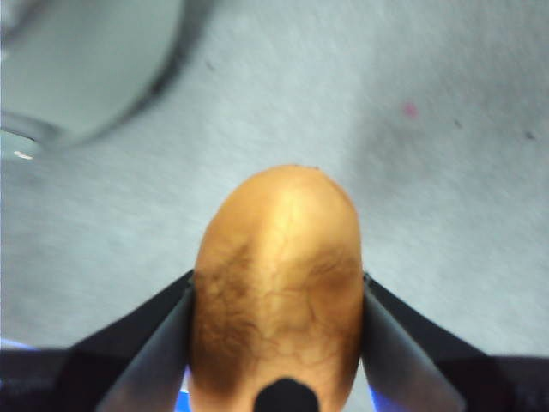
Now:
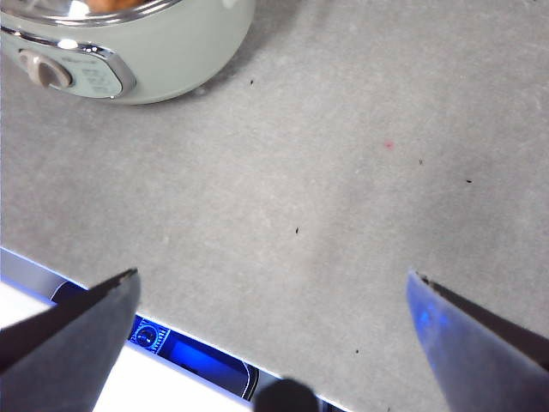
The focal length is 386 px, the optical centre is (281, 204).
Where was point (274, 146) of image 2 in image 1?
[257, 148]
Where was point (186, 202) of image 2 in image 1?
[169, 245]
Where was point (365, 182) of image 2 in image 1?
[385, 168]
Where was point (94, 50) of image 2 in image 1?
out of view
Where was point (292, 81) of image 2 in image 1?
[262, 51]
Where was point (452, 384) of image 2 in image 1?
on the gripper
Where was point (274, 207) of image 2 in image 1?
hidden
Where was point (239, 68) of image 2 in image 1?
[190, 51]
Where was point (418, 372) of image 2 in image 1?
hidden
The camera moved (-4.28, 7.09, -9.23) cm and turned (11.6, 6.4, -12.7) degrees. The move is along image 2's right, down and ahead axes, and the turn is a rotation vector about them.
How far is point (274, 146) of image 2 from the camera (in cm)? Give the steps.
Same point in image 1: (257, 148)
Lens distortion: small
With the camera's turn undone = (257, 148) rotated by (-11.6, -6.4, 12.7) degrees = (218, 217)
Shift in y = 217 - 146 = 71 px
Pixels from centre = 217 - 204 = 13 px
Depth = (focal length * move down - pixels from centre * move ahead) / shift = (386 * 7.09 - 13 * (-9.23)) / 71 = (2736.74 - (-119.99)) / 71 = 2856.73 / 71 = 40.2 cm
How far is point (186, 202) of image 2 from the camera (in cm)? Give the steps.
Same point in image 1: (169, 245)
Lens distortion: small
With the camera's turn undone = (169, 245) rotated by (-11.6, -6.4, 12.7) degrees = (99, 296)
Shift in y = 296 - 202 = 94 px
Pixels from centre = 296 - 204 = 92 px
Depth = (focal length * move down - pixels from centre * move ahead) / shift = (386 * 7.09 - 92 * (-9.23)) / 94 = (2736.74 - (-849.16)) / 94 = 3585.9 / 94 = 38.1 cm
